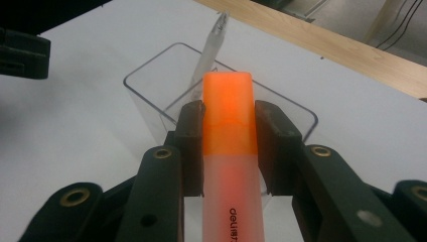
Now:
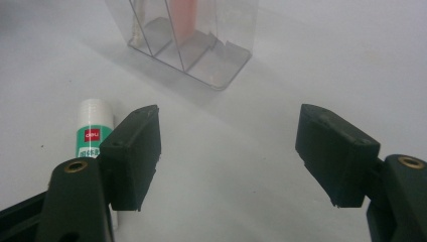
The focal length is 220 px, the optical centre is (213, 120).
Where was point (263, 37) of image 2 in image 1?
hidden
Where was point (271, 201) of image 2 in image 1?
out of view
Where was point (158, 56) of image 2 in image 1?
hidden
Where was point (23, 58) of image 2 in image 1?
[60, 148]
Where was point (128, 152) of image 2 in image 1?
on the gripper
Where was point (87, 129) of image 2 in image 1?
out of view
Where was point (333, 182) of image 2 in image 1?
on the gripper
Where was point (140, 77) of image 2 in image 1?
hidden
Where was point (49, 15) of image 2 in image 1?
[88, 97]
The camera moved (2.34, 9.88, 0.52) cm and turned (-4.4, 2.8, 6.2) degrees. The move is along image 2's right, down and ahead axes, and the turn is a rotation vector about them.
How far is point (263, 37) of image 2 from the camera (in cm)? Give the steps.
Same point in image 1: hidden, so can't triangulate
Depth by eye ~ 23.1 cm
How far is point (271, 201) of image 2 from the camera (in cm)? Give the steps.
Same point in image 1: out of view, so can't triangulate
Depth by eye ~ 14.8 cm
